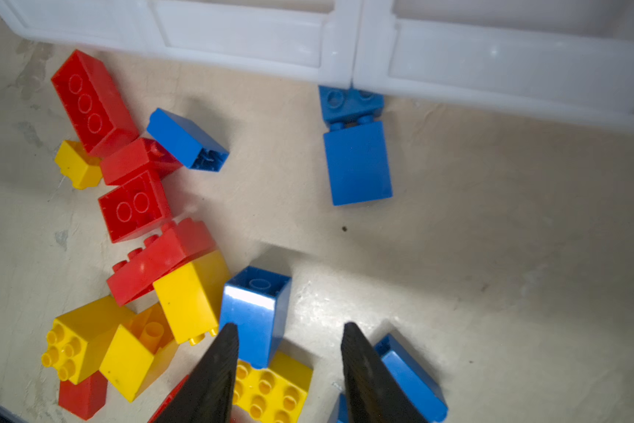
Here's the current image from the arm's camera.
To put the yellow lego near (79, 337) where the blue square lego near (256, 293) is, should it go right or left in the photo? right
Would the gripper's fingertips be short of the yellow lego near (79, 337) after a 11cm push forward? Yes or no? no
